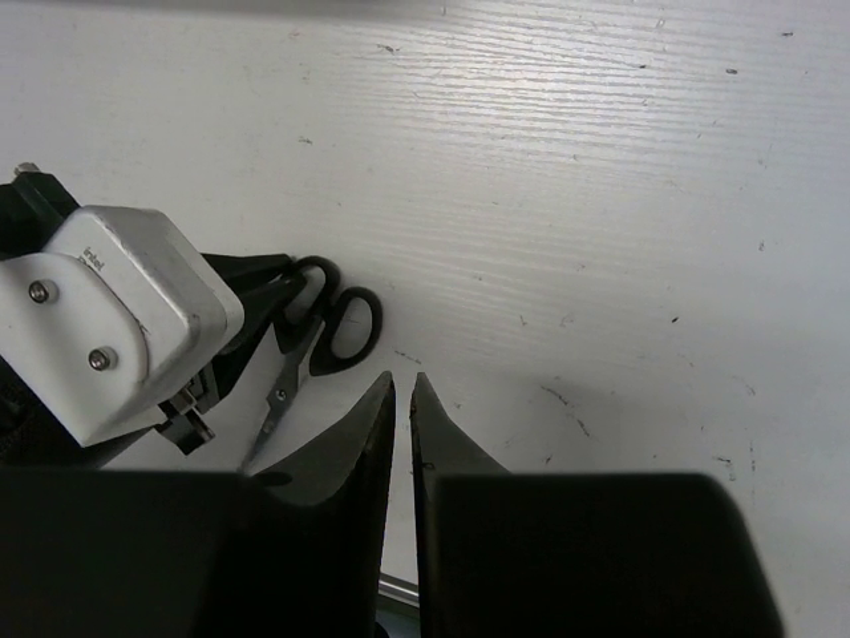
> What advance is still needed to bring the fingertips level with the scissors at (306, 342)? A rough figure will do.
About 10 cm.
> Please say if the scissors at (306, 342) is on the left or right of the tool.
Left.
